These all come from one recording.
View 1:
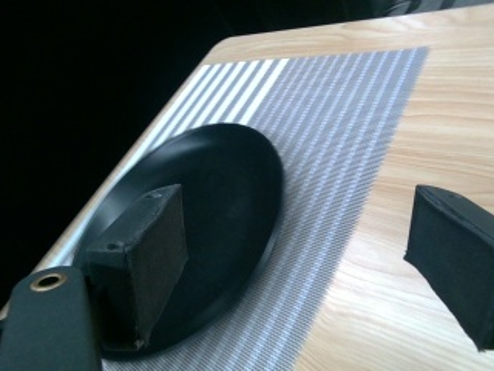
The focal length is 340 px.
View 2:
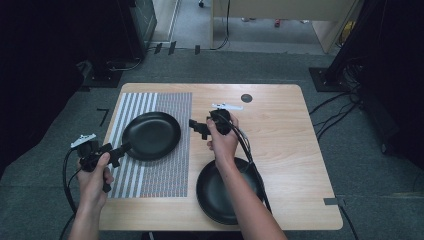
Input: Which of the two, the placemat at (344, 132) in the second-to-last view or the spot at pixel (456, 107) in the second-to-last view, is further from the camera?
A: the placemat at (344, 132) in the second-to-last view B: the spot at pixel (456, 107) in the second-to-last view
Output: A
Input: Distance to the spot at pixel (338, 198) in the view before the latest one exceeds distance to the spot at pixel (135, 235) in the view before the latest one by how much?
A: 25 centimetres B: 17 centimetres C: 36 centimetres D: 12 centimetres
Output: B
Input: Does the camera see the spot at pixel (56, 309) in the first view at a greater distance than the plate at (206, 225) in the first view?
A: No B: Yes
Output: A
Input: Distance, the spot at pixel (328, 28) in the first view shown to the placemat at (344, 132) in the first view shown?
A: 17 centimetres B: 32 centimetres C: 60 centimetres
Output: A
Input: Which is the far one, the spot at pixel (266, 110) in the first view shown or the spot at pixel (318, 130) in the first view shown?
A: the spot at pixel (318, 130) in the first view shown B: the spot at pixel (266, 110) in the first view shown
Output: B
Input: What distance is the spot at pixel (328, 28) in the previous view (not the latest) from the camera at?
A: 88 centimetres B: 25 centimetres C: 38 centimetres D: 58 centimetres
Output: C
